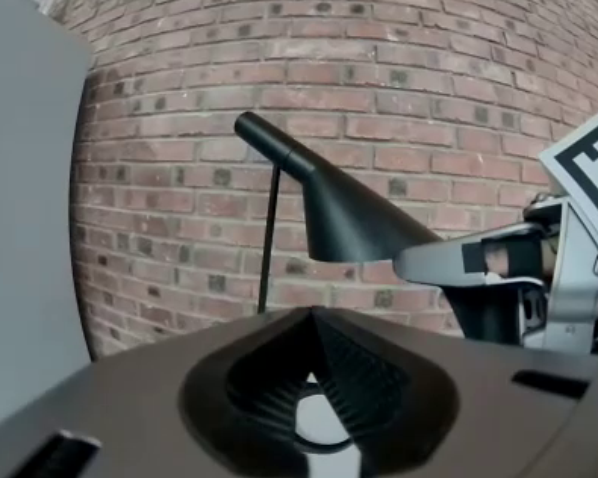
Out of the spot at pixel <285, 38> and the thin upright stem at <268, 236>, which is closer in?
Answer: the thin upright stem at <268, 236>
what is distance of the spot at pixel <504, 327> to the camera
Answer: 12.9 centimetres
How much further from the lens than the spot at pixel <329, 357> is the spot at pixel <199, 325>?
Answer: 42.0 centimetres
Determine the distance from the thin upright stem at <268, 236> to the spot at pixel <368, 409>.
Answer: 26.7 centimetres
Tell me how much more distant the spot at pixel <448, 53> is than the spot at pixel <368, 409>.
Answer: 27.1 centimetres
